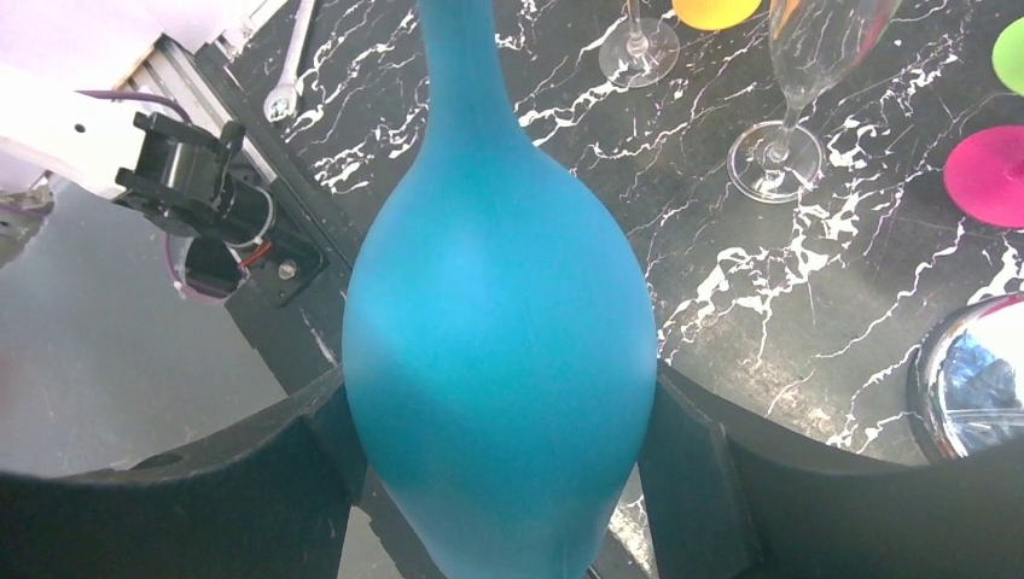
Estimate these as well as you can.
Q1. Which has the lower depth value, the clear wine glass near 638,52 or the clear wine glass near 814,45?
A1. The clear wine glass near 814,45, I think.

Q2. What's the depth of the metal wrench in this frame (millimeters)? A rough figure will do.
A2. Close to 568 millimeters.

